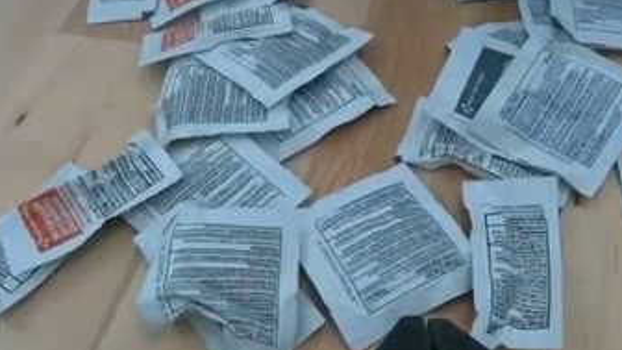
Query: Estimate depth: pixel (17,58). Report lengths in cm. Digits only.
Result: 27.4
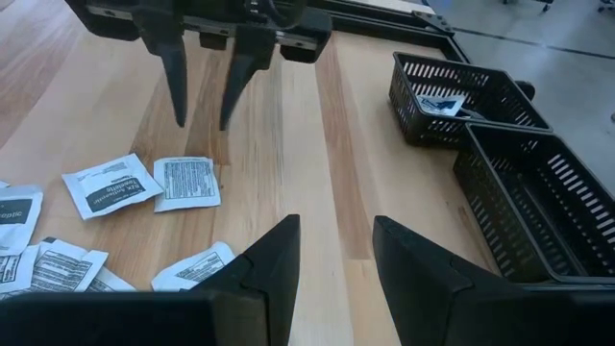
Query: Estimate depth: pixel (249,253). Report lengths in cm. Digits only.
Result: 7.5
